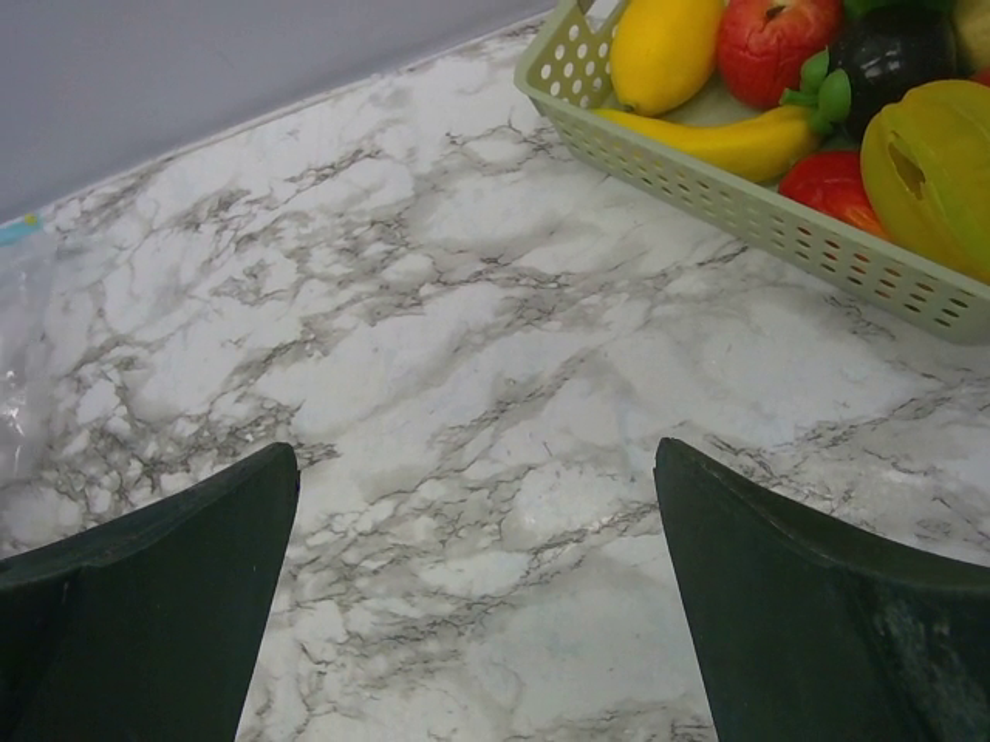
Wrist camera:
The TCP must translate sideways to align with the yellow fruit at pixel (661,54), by 10.6 centimeters right.
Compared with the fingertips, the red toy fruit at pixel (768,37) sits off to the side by 15.3 centimeters right.
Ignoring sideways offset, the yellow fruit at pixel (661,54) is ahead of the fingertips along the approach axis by 29.7 centimeters.
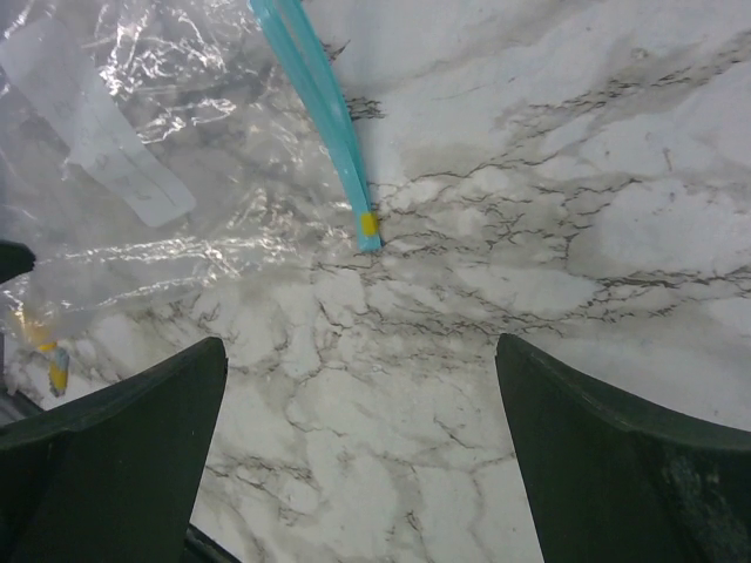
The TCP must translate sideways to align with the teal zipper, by 3.1 centimeters left.
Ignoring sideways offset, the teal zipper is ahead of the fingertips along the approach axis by 19.3 centimeters.
